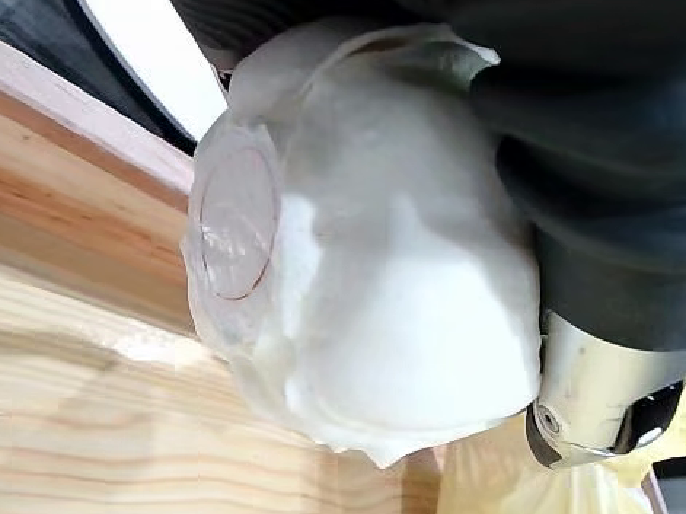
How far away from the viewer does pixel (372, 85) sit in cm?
Roughly 6.8 cm
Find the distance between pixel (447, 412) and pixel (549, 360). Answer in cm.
Roughly 2.2 cm
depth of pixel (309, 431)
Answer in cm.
Roughly 7.6 cm
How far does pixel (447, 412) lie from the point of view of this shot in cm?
Roughly 7.1 cm
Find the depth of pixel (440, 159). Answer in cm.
Roughly 6.8 cm
